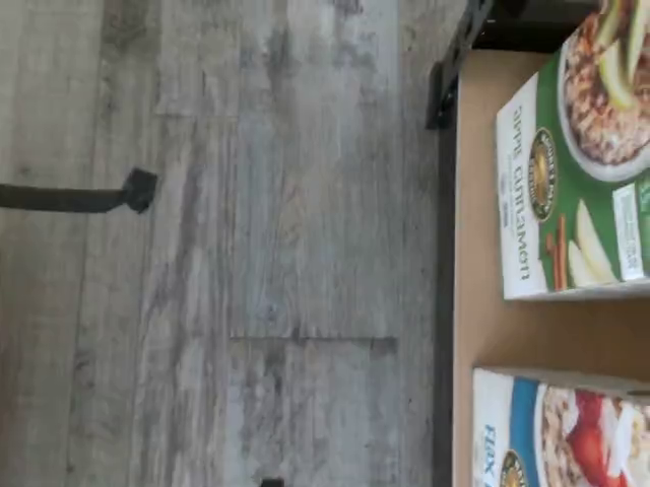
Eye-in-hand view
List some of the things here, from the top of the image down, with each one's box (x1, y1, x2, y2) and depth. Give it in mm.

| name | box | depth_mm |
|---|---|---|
| green oatmeal box | [497, 0, 650, 299] | 291 |
| cardboard box | [449, 51, 650, 487] | 400 |
| cardboard box | [472, 369, 650, 487] | 290 |

